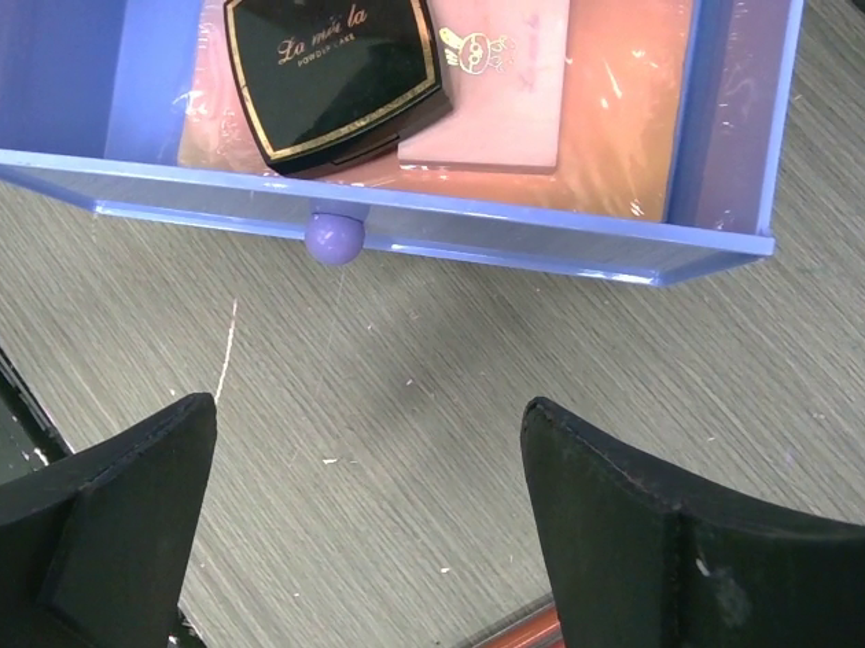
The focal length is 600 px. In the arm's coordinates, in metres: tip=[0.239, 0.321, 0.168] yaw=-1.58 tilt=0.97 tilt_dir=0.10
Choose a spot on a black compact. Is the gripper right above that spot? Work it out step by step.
Black compact: at (332, 58)
Going straight down, the gripper lands at: (414, 399)
Gap right in the image: about -0.014 m
Gap up in the image: about 0.107 m
Image right, in the arm's axes = (cos(yaw), sin(yaw)) = (cos(-1.58), sin(-1.58)) = (-0.009, -1.000)
Image up, in the arm's axes = (-sin(yaw), cos(yaw)) = (1.000, -0.009)
Move = gap right * image right + gap up * image up = -0.014 * (-0.009, -1.000) + 0.107 * (1.000, -0.009) = (0.107, 0.013) m
New position = tip + move = (0.239, 0.321) + (0.107, 0.013) = (0.346, 0.334) m
Length of the move = sqrt(0.107^2 + 0.013^2) = 0.108 m
Lined up (within 0.02 m)? 0.108 >= 0.02, so no
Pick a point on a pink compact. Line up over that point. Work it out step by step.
Pink compact: at (497, 35)
Going straight down, the gripper lands at: (414, 399)
Gap right in the image: about 0.038 m
Gap up in the image: about 0.122 m
Image right, in the arm's axes = (cos(yaw), sin(yaw)) = (cos(-1.58), sin(-1.58)) = (-0.009, -1.000)
Image up, in the arm's axes = (-sin(yaw), cos(yaw)) = (1.000, -0.009)
Move = gap right * image right + gap up * image up = 0.038 * (-0.009, -1.000) + 0.122 * (1.000, -0.009) = (0.122, -0.039) m
New position = tip + move = (0.239, 0.321) + (0.122, -0.039) = (0.361, 0.282) m
Length of the move = sqrt(0.122^2 + (-0.039)^2) = 0.128 m
Lined up to begin with (within 0.02 m)? 0.128 >= 0.02, so no
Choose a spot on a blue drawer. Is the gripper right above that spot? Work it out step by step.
Blue drawer: at (73, 69)
Going straight down, the gripper lands at: (414, 399)
Gap right in the image: about -0.115 m
Gap up in the image: about 0.122 m
Image right, in the arm's axes = (cos(yaw), sin(yaw)) = (cos(-1.58), sin(-1.58)) = (-0.009, -1.000)
Image up, in the arm's axes = (-sin(yaw), cos(yaw)) = (1.000, -0.009)
Move = gap right * image right + gap up * image up = -0.115 * (-0.009, -1.000) + 0.122 * (1.000, -0.009) = (0.123, 0.114) m
New position = tip + move = (0.239, 0.321) + (0.123, 0.114) = (0.362, 0.435) m
Length of the move = sqrt(0.123^2 + 0.114^2) = 0.168 m
Lined up (within 0.02 m)? 0.168 >= 0.02, so no
